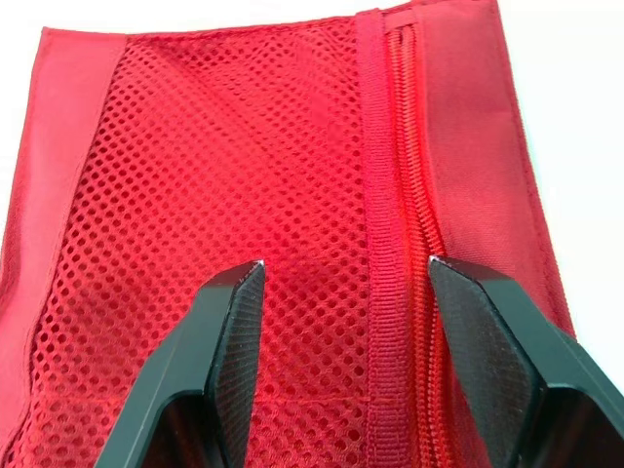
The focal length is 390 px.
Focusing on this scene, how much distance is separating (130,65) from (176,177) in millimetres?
62

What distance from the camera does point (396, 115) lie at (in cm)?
12.5

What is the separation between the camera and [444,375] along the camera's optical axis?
3.78 inches

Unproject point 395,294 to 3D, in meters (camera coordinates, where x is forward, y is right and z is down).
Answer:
(0.105, 0.023, 0.016)

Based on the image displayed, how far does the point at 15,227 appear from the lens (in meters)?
0.146

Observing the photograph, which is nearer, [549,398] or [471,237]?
[549,398]

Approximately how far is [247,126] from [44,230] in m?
0.084

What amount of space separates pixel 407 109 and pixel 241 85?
0.066 meters

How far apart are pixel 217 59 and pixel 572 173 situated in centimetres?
13.3

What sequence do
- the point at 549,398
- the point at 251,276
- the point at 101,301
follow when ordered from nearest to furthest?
1. the point at 549,398
2. the point at 251,276
3. the point at 101,301

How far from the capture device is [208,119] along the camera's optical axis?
143mm

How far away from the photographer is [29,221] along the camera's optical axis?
144mm

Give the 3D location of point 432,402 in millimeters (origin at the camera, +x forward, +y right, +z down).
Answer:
(94, 29, 41)

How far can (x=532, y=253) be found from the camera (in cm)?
10.5

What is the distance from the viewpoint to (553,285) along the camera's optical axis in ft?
0.333

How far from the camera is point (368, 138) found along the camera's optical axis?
0.410 ft

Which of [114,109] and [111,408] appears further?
[114,109]

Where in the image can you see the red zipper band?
(380, 195)
